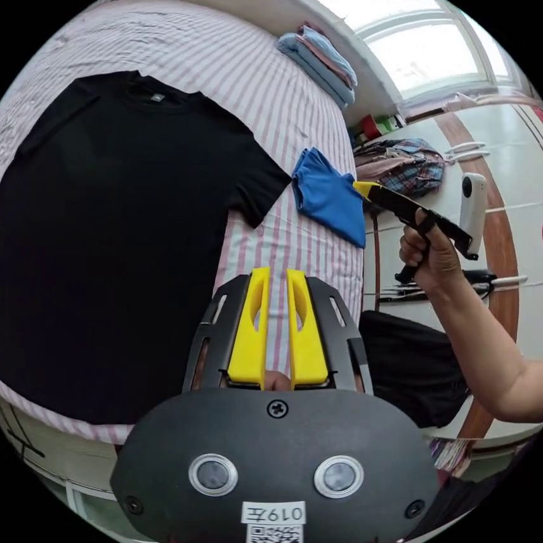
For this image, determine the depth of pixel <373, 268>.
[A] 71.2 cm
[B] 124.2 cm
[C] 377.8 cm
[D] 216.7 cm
B
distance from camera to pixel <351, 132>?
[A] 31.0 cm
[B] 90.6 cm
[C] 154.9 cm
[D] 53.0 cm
C
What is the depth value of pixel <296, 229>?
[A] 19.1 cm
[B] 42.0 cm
B
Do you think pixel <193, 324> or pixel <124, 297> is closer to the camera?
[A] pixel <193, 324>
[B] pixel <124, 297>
B
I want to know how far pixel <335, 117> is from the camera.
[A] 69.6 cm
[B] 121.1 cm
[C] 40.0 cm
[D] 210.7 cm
A
